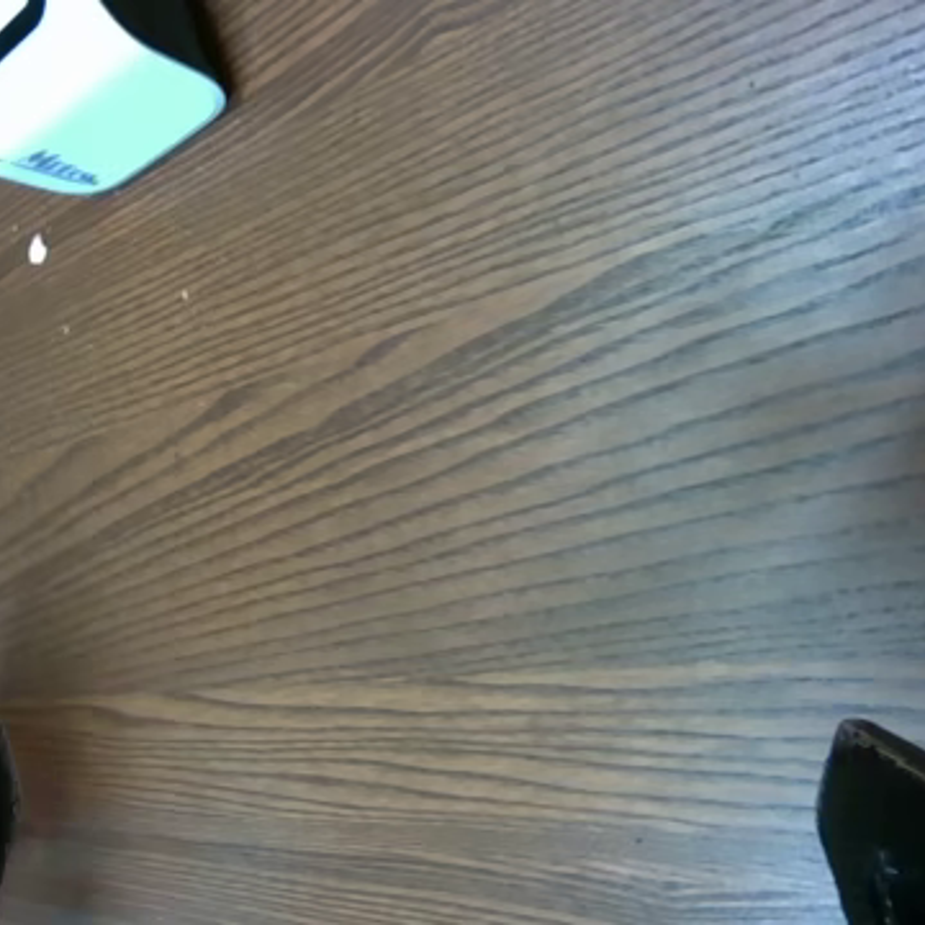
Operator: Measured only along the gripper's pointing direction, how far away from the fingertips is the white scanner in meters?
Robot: ~0.212m
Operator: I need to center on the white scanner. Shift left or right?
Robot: Left
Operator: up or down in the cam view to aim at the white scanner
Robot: Up
